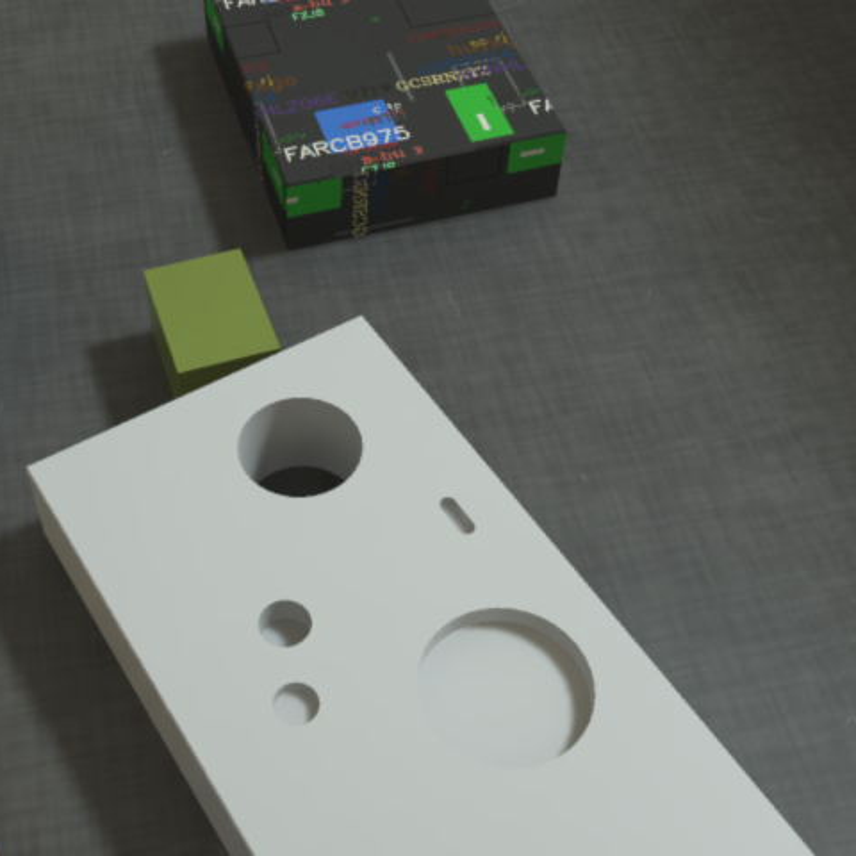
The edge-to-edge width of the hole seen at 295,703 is 11 millimeters.
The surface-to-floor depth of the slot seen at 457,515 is 3 millimeters.
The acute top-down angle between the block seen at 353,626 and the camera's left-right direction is 56 degrees.
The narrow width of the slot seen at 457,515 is 5 millimeters.
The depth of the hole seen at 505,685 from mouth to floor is 7 millimeters.
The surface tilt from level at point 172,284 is 0 degrees.
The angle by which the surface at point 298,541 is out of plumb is 90 degrees.
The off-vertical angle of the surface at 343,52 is 90 degrees.
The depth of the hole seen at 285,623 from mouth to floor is 9 millimeters.
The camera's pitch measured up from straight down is 38 degrees.
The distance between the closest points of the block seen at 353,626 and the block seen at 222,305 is 4 millimeters.
